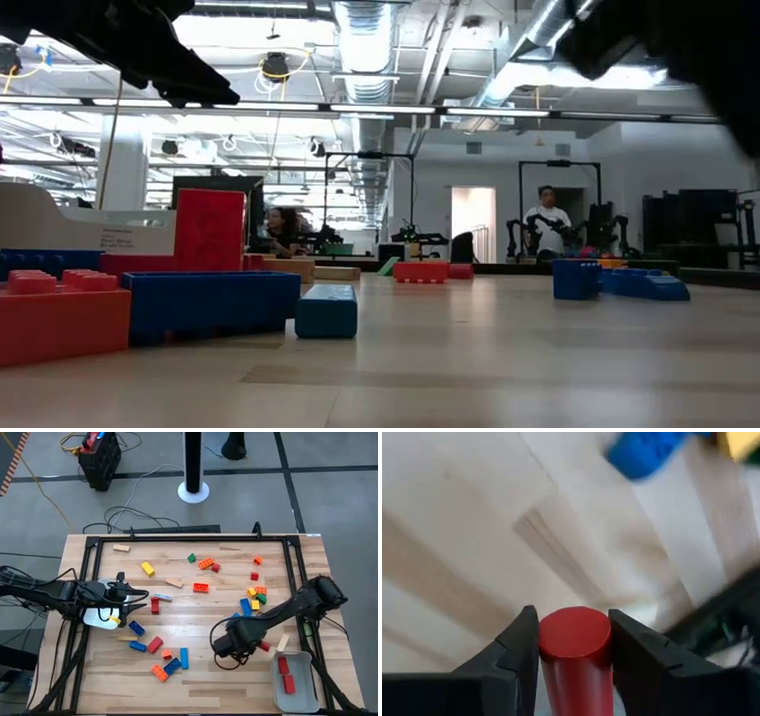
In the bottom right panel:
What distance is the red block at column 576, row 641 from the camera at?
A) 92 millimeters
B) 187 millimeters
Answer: A) 92 millimeters
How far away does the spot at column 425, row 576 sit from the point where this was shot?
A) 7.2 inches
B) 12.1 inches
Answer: A) 7.2 inches
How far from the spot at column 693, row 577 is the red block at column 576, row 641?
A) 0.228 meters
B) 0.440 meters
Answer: A) 0.228 meters
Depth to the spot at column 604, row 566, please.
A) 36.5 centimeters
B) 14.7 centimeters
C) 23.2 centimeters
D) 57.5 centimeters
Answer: C) 23.2 centimeters
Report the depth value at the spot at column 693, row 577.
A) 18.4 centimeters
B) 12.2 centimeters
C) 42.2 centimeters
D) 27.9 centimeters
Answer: D) 27.9 centimeters
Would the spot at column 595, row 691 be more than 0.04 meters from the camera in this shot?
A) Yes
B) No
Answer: A) Yes
